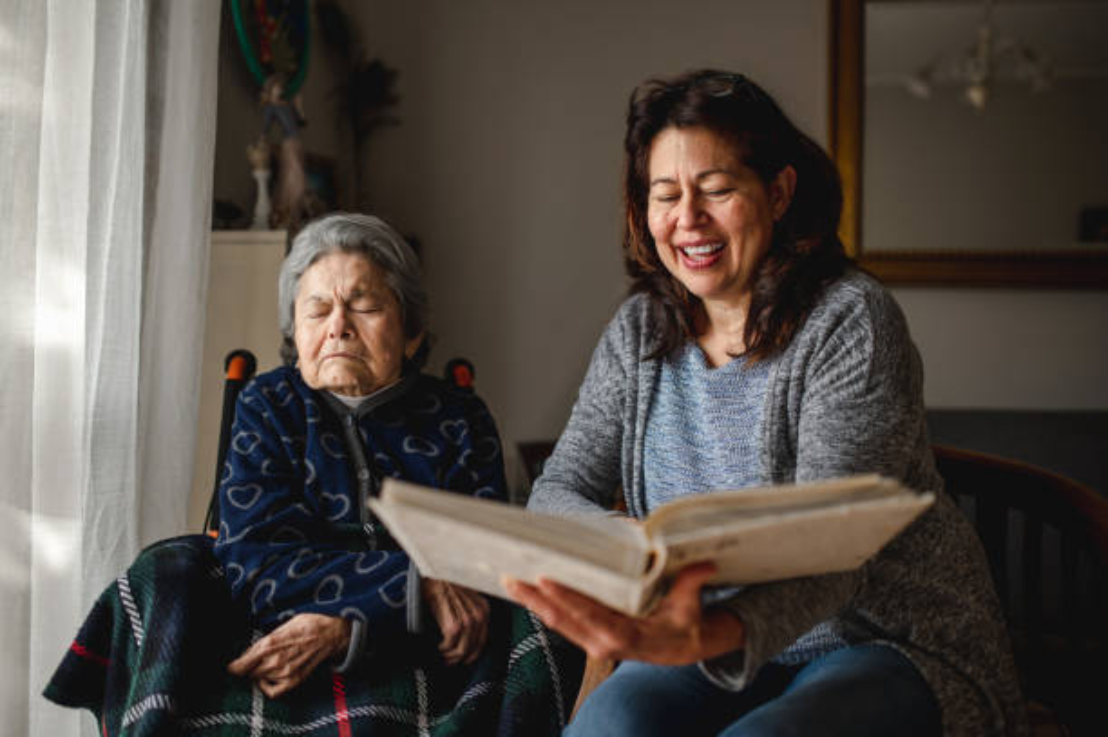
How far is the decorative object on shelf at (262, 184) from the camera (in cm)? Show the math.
Endpoints: (259, 139), (261, 230)
Real span ≈ 23.2 cm
Span in pixels = √((261 − 259)² + (230 − 139)²) = 91 px
Focal length ≈ 890 px
Distance = focal length × real span / span in pixels = 890 × 23.2 / 91 = 226.9 cm
